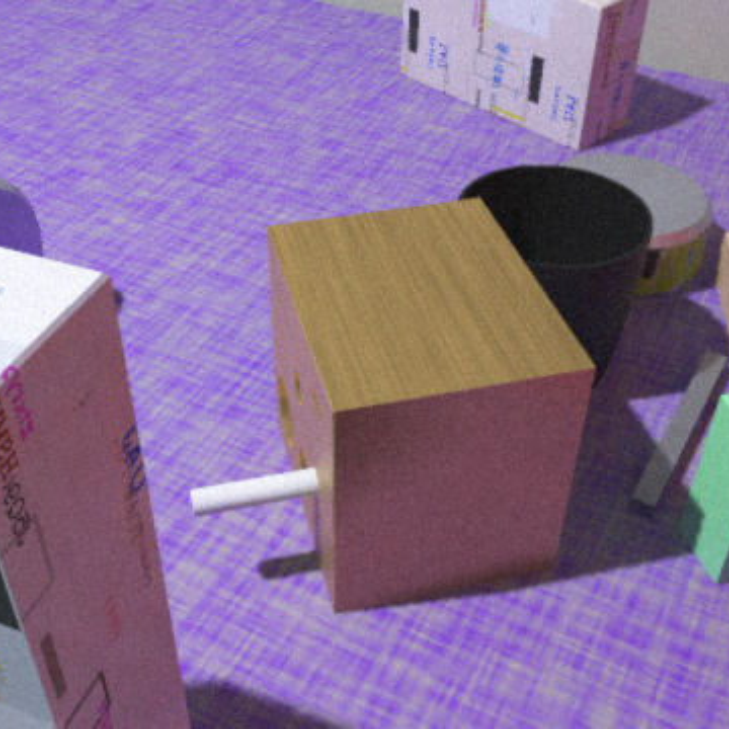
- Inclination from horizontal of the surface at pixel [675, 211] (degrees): 0
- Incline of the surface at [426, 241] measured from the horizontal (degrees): 0
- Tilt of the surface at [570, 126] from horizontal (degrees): 89
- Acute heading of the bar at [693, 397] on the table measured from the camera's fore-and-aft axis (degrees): 29
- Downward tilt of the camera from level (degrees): 40
